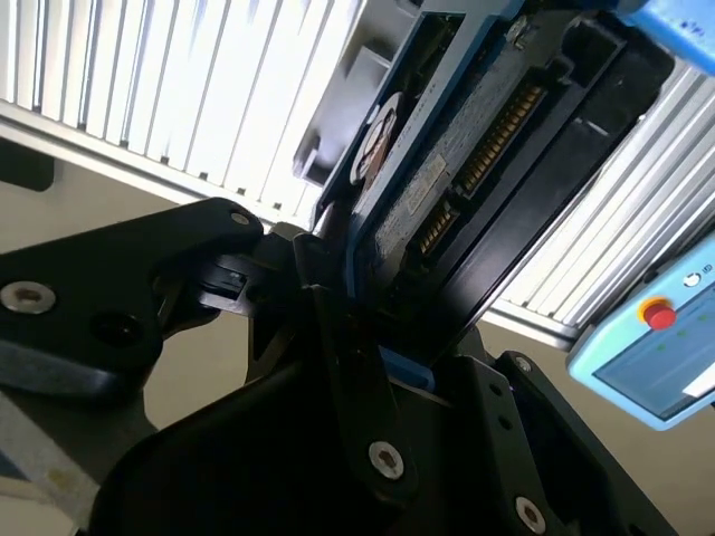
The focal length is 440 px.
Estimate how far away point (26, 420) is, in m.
0.06
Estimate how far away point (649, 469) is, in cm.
206.5
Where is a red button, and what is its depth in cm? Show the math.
Position in the image: (659, 315)
Edge pixels: (650, 306), (670, 327)
Span in the image = √((670 − 650)² + (327 − 306)²) = 29 px
True span ≈ 3.1 cm
Depth = focal length × true span / span in the image = 440 × 3.1 / 29 = 47.0 cm
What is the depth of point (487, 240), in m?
0.10
